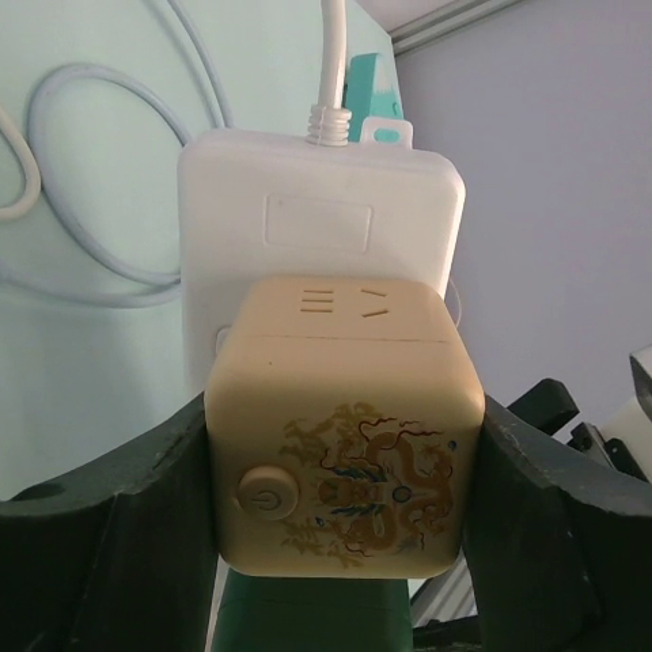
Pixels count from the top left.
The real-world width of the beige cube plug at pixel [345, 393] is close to 0.056 m.
